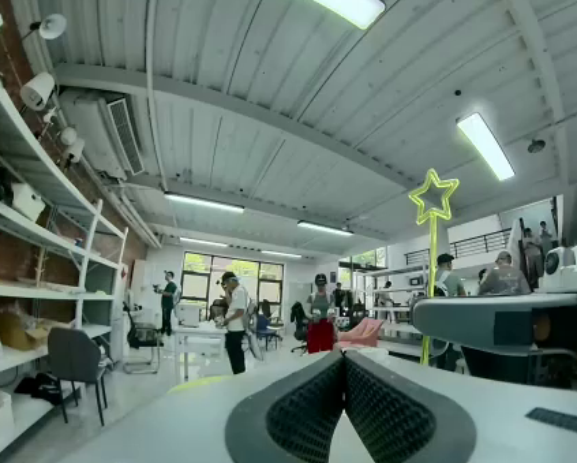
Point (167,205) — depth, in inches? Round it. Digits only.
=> 182
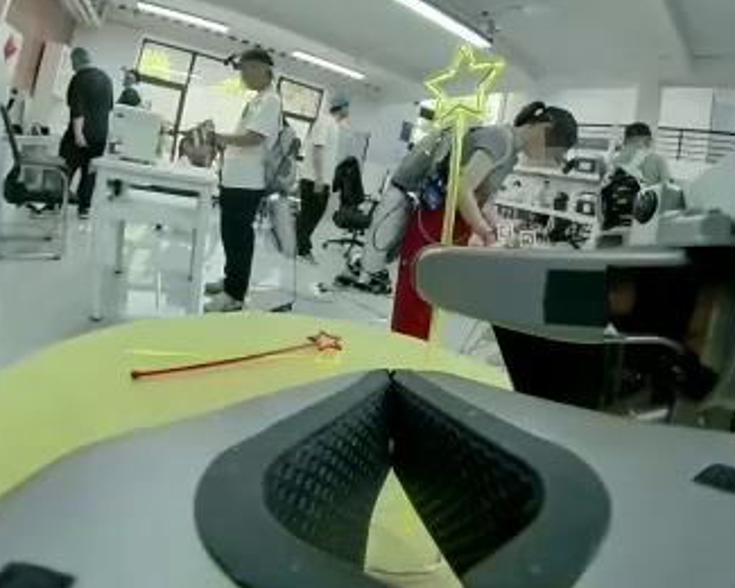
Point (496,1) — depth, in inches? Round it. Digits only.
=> 98
